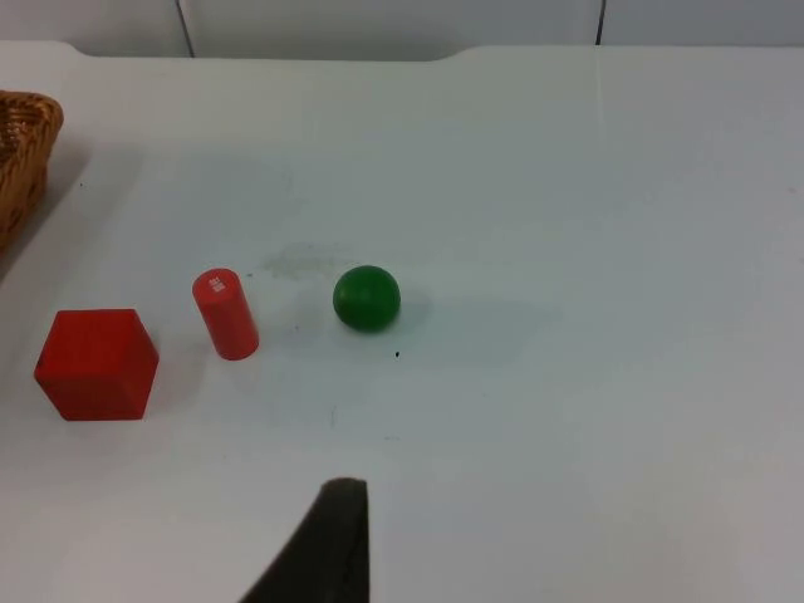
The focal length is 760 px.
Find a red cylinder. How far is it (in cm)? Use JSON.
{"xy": [219, 294], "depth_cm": 46.5}
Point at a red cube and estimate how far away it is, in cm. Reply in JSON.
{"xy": [98, 358], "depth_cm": 44.8}
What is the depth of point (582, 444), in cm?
45.2
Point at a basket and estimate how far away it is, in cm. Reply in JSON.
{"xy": [32, 118], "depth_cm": 59.2}
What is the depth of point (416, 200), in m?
0.604
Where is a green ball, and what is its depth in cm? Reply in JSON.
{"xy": [367, 292], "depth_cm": 49.4}
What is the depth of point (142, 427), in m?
0.475
